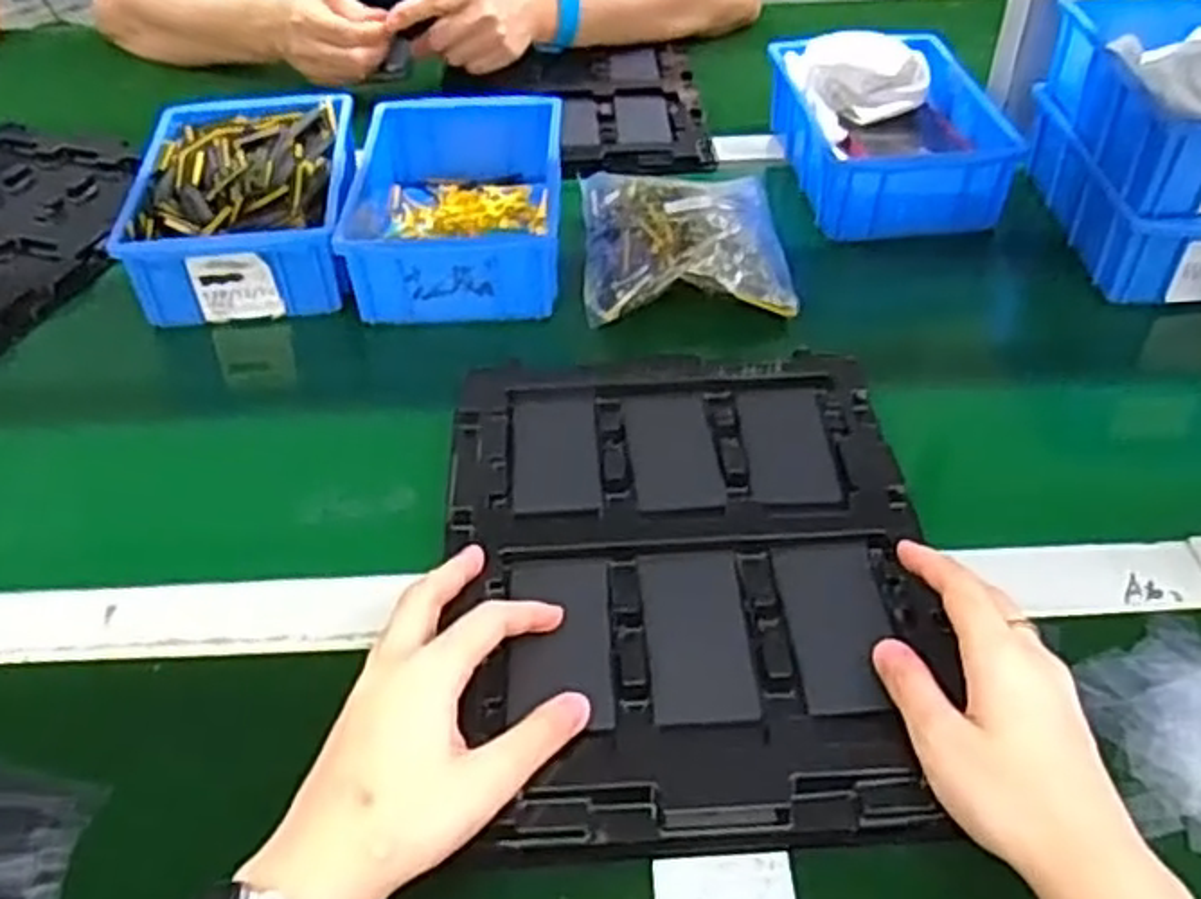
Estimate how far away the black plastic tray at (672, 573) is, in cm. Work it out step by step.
Edge pixels: (443, 620), (947, 620)
Real size ≈ 23.4 cm
Size in the image = 947 - 443 = 504 px
Focal length ≈ 1040 px
Distance = focal length · real size / size in the image = 1040 · 23.4 / 504 = 48.3 cm
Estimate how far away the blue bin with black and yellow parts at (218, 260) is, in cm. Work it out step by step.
Edge pixels: (120, 210), (340, 210)
Real size ≈ 15.6 cm
Size in the image = 340 - 120 = 220 px
Distance = focal length · real size / size in the image = 1040 · 15.6 / 220 = 73.7 cm
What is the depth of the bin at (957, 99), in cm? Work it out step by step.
Edge pixels: (773, 133), (1019, 133)
Real size ≈ 18.5 cm
Size in the image = 1019 - 773 = 246 px
Distance = focal length · real size / size in the image = 1040 · 18.5 / 246 = 78.2 cm
